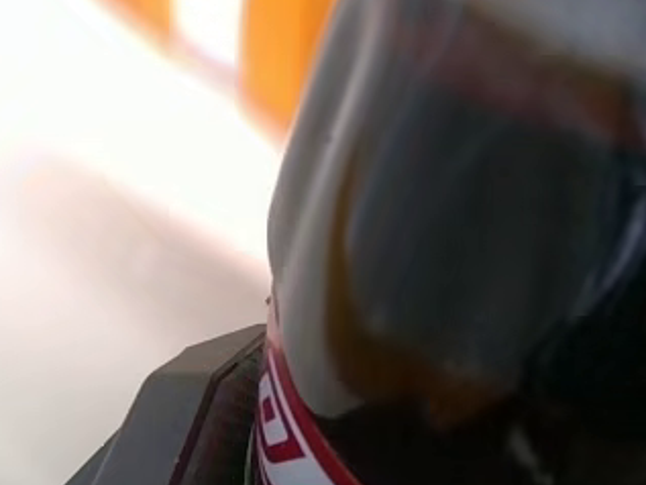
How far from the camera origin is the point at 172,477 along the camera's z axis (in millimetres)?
66

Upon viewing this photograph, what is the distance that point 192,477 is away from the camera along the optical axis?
0.07 metres

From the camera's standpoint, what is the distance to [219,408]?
0.07m

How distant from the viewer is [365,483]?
0.06 m

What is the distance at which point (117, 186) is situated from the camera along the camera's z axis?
0.21 metres

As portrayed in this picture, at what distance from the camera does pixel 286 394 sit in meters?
0.06

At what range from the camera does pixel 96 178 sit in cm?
21.4

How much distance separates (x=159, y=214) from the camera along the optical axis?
0.684 feet

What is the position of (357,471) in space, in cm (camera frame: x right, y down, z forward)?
(0.2, 1.6, 5.7)

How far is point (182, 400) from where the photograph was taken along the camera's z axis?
0.07m
